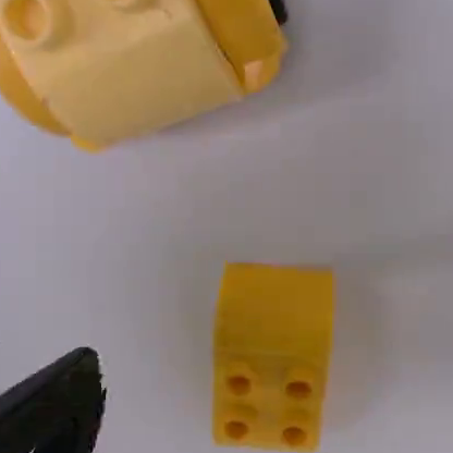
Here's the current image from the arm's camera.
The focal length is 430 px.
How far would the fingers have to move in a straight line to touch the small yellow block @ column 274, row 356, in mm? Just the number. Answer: 12
